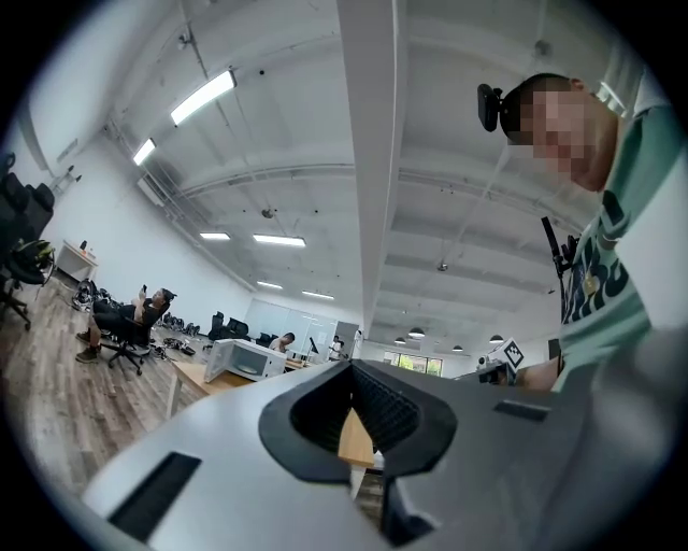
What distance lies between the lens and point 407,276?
4.57m

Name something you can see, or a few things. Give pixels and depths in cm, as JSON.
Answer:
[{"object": "microwave", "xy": [246, 362], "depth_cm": 117.3}]

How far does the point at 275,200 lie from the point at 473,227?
4.04 m

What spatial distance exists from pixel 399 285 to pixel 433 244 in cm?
211.7

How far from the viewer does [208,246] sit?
441.6 cm

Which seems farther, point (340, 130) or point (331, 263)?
point (331, 263)

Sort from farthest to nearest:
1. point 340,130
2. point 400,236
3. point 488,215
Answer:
point 400,236 > point 488,215 > point 340,130

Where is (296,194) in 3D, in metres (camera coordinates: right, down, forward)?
(-0.997, -1.699, 2.944)

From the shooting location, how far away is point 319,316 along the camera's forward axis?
626.8cm

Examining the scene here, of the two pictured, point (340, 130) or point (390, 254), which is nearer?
point (340, 130)

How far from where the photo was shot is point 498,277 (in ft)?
11.53

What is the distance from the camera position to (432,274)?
418.6cm

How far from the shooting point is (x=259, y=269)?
6760mm

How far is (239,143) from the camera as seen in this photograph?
1.88 metres

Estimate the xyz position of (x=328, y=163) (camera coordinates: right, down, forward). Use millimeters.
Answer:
(-261, -1708, 2077)

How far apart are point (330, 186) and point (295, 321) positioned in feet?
16.83

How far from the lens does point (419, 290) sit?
5.09m

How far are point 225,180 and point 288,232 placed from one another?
203.5cm
